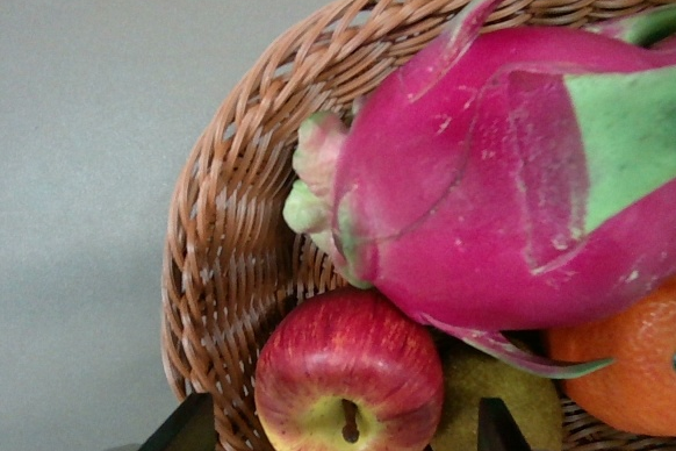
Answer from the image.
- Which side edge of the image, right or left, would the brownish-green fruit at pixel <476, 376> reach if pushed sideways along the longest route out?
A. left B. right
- A. left
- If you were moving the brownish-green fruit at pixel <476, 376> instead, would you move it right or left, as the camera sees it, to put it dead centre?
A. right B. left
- B. left
